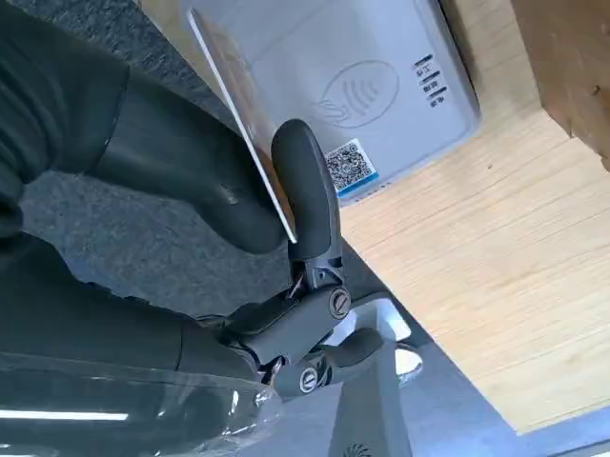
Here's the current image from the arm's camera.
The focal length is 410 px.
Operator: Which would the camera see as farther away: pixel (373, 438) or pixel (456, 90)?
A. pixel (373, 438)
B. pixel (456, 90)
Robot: A
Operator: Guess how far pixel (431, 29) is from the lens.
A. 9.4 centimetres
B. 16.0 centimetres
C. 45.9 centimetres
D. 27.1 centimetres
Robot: B
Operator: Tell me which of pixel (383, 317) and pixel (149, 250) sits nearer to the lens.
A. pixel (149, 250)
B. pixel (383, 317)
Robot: A
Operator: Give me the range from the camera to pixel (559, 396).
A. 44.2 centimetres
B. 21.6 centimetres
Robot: A
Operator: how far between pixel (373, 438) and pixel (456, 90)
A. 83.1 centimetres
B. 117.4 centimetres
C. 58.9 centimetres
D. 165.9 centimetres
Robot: B
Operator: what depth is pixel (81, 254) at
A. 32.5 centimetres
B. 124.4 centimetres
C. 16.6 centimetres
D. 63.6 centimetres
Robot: B
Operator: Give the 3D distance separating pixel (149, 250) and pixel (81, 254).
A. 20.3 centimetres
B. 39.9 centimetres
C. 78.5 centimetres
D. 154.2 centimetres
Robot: A
